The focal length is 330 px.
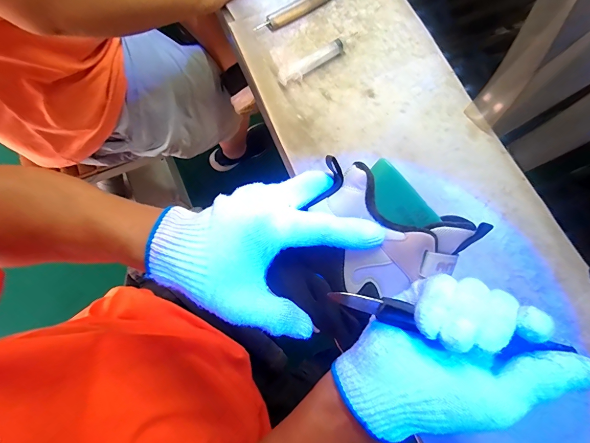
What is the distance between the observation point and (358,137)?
19.10 inches

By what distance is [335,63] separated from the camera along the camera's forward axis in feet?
1.75

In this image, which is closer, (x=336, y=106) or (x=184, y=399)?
(x=184, y=399)

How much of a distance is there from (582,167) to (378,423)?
0.55 metres

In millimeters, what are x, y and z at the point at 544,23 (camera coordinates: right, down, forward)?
(281, -222, 377)

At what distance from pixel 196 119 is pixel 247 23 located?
0.28m

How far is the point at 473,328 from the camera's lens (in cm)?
21.6

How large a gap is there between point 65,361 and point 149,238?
0.12 m

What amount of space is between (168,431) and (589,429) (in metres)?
0.46

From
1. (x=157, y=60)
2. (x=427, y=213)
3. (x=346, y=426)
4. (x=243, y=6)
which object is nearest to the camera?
(x=346, y=426)

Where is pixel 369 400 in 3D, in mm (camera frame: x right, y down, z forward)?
(53, 127, 238)

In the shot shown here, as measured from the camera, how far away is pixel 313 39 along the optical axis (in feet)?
1.80

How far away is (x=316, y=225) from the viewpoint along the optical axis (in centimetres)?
24.9

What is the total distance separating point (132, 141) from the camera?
688 mm

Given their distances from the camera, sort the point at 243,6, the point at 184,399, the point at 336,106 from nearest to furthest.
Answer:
1. the point at 184,399
2. the point at 336,106
3. the point at 243,6

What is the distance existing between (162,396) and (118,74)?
0.57 metres

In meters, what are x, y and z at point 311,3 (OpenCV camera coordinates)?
(0.027, -0.359, 0.552)

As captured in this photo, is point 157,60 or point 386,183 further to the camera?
point 157,60

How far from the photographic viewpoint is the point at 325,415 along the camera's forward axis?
0.866 ft

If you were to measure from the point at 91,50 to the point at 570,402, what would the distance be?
0.87m

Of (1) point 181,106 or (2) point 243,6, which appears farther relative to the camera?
(1) point 181,106

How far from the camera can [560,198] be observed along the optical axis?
51.2 centimetres

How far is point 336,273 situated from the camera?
27.5 centimetres
